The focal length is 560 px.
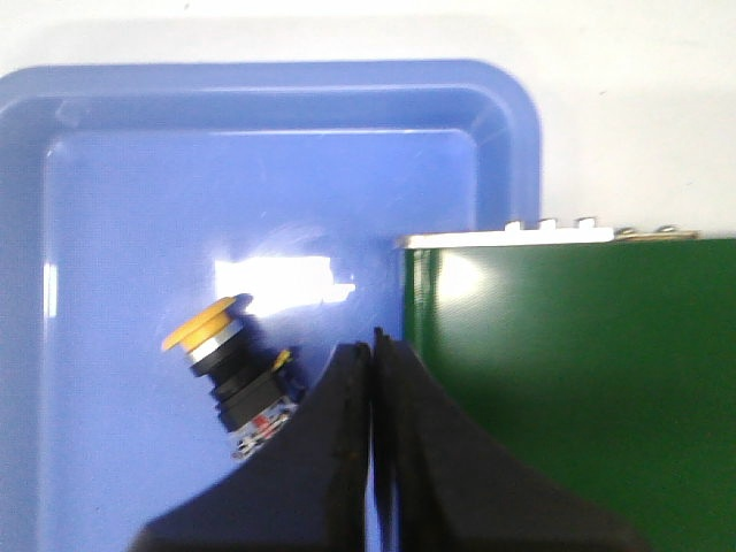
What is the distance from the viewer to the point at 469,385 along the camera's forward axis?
21.2cm

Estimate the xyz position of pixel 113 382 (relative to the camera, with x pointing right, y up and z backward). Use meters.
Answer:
(-0.125, -0.065, -0.278)

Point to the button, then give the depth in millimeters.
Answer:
(231,368), 248 millimeters

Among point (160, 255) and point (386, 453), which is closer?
point (386, 453)

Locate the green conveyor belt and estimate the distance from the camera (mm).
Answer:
(575, 368), 211 mm

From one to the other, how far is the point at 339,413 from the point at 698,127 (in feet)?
0.834

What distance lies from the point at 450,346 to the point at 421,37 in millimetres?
151

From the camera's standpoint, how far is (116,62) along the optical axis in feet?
0.894

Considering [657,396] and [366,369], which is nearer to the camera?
[366,369]

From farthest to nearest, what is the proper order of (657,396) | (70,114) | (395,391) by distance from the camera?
(70,114)
(657,396)
(395,391)

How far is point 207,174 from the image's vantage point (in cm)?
27.6

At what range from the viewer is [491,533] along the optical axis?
57 mm

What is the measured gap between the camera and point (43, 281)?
276 millimetres

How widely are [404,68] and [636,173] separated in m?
0.120

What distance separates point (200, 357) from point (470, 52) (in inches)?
7.43

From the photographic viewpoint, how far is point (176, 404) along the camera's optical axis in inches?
10.95

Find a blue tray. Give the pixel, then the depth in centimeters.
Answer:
[139,173], 27.7 centimeters

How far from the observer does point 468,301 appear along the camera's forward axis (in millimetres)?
212

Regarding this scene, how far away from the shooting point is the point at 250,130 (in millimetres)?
273

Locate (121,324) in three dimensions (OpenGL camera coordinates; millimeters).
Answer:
(-121, -36, -278)
